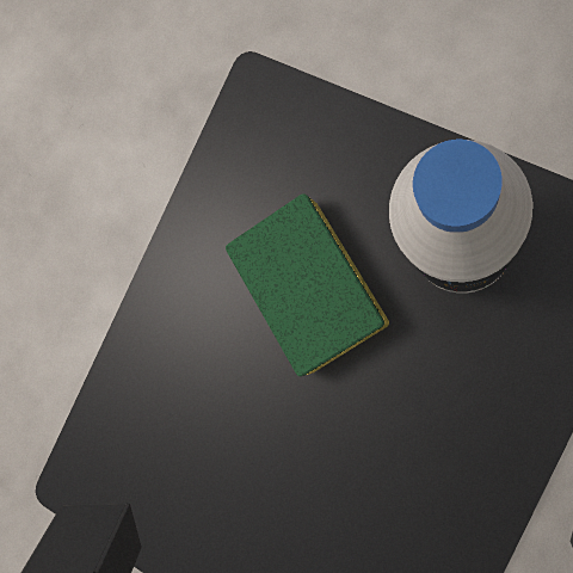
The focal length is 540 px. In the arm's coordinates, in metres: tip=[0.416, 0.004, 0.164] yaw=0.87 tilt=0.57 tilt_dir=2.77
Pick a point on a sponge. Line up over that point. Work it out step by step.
Sponge: at (306, 285)
Spot straight below the gripper: (428, 396)
Error right in the image ≈ -0.068 m
Error up in the image ≈ 0.065 m
Image right, in the arm's axes = (cos(yaw), sin(yaw)) = (cos(0.87), sin(0.87)) = (0.645, 0.764)
Image up, in the arm's axes = (-sin(yaw), cos(yaw)) = (-0.764, 0.645)
Move = error right · image right + error up · image up = -0.068 · (0.645, 0.764) + 0.065 · (-0.764, 0.645) = (-0.094, -0.010) m
Target = tip + move = (0.416, 0.004) + (-0.094, -0.010) = (0.322, -0.006) m
Length of the move = √((-0.094)² + (-0.010)²) = 0.095 m
Lined up already (within 0.02 m)? 0.095 ≥ 0.02, so no
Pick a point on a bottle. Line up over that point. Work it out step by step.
Bottle: at (458, 207)
Spot straight below the gripper: (428, 396)
Error right in the image ≈ 0.021 m
Error up in the image ≈ 0.082 m
Image right, in the arm's axes = (cos(yaw), sin(yaw)) = (cos(0.87), sin(0.87)) = (0.645, 0.764)
Image up, in the arm's axes = (-sin(yaw), cos(yaw)) = (-0.764, 0.645)
Move = error right · image right + error up · image up = 0.021 · (0.645, 0.764) + 0.082 · (-0.764, 0.645) = (-0.049, 0.069) m
Target = tip + move = (0.416, 0.004) + (-0.049, 0.069) = (0.367, 0.073) m
Length of the move = √((-0.049)² + 0.069²) = 0.085 m
Lined up already (within 0.02 m)? 0.085 ≥ 0.02, so no
